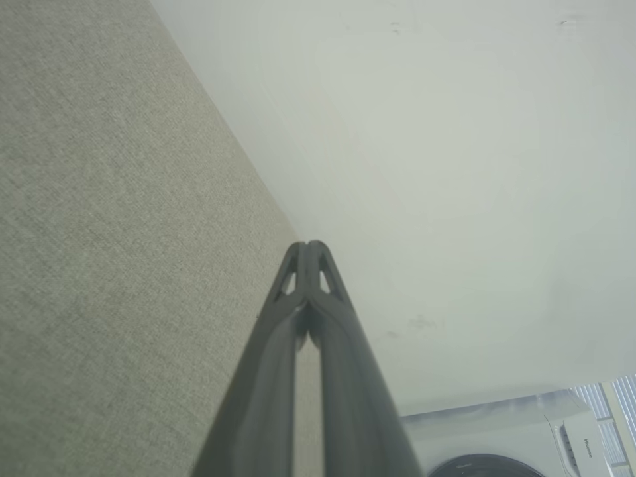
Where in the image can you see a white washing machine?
[493, 437]

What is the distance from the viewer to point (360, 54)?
20.42 inches

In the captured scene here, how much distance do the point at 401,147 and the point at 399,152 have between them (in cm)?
1.0

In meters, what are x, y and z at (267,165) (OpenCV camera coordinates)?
(-0.099, -0.146, 0.640)

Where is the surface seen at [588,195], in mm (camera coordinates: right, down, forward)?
(561, -90, 648)

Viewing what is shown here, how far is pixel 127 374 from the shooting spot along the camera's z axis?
0.558ft

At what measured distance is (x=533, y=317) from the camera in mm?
857

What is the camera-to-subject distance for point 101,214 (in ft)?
0.59

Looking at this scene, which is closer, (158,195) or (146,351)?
(146,351)

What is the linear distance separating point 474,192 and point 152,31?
0.61 meters

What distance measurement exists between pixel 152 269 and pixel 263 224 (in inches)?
6.68

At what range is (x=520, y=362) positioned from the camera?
927 mm

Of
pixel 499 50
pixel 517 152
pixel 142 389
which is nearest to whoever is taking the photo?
pixel 142 389

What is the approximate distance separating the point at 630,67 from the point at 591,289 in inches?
19.37

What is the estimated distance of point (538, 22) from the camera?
48.2 cm

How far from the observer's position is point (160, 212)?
0.733 feet

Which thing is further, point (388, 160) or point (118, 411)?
point (388, 160)

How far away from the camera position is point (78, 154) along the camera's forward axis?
179 millimetres
